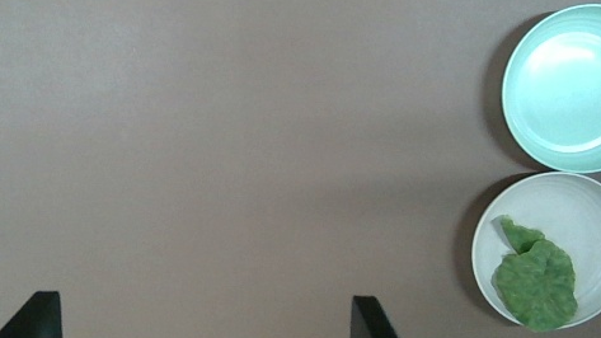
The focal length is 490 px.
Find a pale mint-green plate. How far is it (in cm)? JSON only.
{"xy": [571, 84], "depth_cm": 58.8}
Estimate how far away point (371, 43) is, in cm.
59.3
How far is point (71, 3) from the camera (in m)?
0.589
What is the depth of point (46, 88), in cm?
60.0
